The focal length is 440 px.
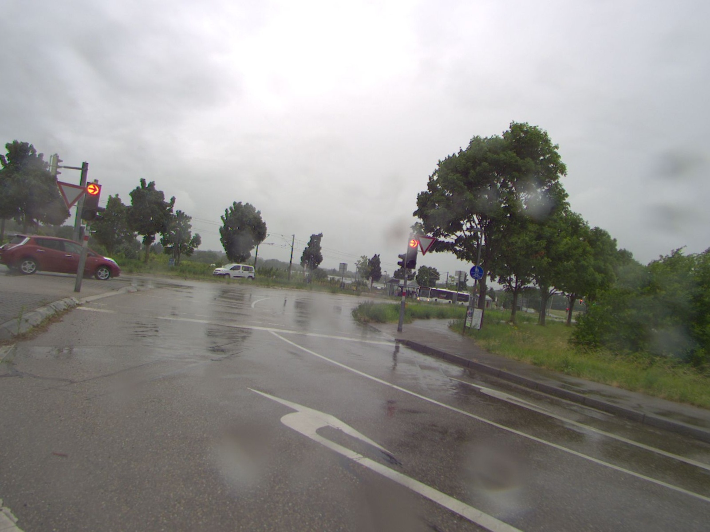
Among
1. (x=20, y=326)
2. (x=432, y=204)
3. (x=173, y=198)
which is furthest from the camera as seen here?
(x=173, y=198)

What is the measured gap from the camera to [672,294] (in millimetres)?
16455

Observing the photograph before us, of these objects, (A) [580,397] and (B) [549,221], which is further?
(B) [549,221]

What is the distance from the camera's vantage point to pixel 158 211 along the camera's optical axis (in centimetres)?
4656

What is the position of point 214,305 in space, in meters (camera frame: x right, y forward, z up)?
(-5.28, 16.41, -1.44)

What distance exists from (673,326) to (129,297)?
64.5ft

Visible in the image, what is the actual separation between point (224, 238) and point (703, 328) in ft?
157

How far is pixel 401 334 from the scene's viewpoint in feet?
52.1

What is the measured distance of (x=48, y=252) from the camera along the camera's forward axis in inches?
689

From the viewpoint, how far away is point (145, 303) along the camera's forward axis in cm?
1402

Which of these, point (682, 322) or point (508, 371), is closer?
point (508, 371)

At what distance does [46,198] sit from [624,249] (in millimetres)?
62750

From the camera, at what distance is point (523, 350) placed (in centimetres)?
1360

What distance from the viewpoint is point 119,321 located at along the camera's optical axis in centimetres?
979

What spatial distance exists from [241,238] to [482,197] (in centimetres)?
3777

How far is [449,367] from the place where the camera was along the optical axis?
10238 millimetres

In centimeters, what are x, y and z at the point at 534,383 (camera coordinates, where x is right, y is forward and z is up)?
(377, 911, -238)

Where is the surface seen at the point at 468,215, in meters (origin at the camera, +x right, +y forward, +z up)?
(5.60, 21.63, 2.41)

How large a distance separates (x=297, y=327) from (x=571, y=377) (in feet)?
25.3

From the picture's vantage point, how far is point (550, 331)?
33.2m

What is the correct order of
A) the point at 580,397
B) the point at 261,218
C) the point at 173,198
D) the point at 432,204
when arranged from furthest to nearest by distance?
the point at 261,218, the point at 173,198, the point at 432,204, the point at 580,397

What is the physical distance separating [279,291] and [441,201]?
611 inches

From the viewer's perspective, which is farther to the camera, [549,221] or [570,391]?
[549,221]
